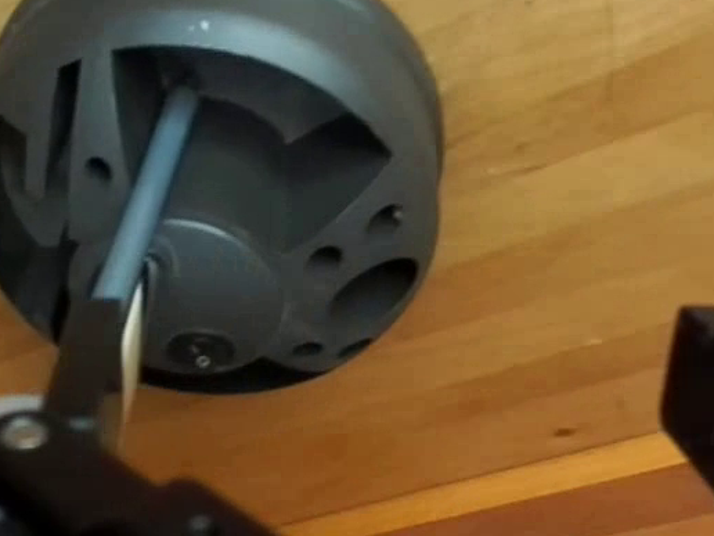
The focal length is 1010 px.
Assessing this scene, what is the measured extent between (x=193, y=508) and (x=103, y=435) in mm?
35

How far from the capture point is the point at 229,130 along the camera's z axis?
1.075ft

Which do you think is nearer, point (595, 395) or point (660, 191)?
point (660, 191)

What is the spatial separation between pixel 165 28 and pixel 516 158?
6.02 inches

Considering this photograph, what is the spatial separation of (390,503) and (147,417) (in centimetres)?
13.1

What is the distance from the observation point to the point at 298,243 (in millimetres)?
312

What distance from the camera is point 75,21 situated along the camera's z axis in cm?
29.9

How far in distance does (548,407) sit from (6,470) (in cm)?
39.4

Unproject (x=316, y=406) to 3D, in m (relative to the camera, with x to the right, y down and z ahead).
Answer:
(-0.020, 0.065, 0.482)

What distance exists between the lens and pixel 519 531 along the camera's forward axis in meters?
0.516

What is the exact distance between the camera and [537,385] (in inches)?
18.44

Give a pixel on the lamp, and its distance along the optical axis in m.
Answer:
[227,279], 0.306 m

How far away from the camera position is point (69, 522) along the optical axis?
0.311ft

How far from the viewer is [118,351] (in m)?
0.137

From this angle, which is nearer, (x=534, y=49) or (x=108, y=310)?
(x=108, y=310)

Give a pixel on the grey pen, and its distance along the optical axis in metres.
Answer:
[154, 189], 0.283 metres

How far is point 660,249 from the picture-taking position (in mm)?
417

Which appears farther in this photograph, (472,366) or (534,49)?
(472,366)

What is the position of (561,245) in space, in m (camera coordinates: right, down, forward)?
(0.078, -0.009, 0.415)
